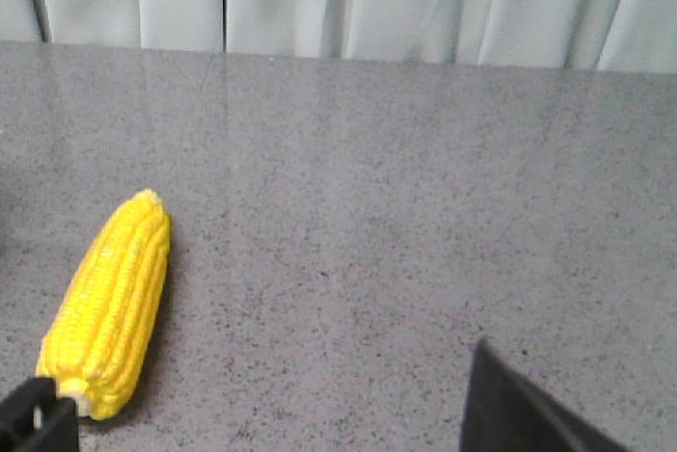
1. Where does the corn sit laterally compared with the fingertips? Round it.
3 inches left
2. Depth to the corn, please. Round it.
13 inches
